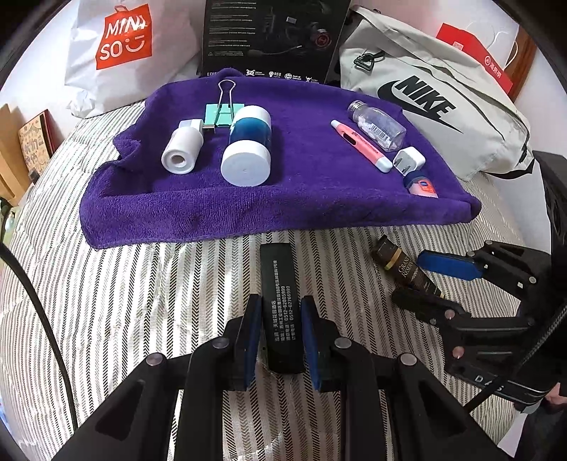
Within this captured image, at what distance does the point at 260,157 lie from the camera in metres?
0.137

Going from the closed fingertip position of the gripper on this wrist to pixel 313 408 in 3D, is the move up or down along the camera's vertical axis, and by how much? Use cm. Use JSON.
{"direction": "down", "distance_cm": 5.7}

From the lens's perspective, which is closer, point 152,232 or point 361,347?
point 361,347

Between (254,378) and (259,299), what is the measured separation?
0.152ft

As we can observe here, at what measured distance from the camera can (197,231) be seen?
0.128 m

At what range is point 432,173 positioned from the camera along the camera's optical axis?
0.671 ft

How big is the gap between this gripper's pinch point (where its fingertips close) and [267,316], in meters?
0.017

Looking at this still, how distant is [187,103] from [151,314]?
0.230 meters

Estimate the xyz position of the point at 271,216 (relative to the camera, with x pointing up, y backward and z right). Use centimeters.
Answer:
(1.8, -13.2, -0.5)

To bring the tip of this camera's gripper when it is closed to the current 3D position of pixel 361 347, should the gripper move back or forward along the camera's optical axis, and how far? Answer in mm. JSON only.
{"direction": "back", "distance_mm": 55}

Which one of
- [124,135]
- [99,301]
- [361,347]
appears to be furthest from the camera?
[124,135]

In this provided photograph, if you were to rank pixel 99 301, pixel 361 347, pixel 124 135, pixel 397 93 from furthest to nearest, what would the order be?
pixel 397 93 → pixel 124 135 → pixel 99 301 → pixel 361 347

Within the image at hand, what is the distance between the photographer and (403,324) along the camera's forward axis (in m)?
0.132

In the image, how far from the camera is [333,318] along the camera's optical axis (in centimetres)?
12.8

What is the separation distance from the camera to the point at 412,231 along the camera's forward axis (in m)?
0.176

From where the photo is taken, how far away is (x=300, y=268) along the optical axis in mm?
142

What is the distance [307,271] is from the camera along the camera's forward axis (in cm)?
14.1

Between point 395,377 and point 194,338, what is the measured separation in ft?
0.342

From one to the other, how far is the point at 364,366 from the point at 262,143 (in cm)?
14.7

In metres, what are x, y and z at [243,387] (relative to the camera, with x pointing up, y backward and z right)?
(-0.051, -0.066, -0.013)

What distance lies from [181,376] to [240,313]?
0.191 ft

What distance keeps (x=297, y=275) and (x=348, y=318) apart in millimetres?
44

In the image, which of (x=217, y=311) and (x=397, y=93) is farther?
(x=397, y=93)

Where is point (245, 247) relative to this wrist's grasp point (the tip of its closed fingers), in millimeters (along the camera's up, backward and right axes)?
(34, -12, -23)

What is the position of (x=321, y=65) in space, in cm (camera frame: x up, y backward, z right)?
(29.8, -26.4, 6.8)

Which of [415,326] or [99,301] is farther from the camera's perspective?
[415,326]

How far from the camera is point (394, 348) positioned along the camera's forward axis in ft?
0.400
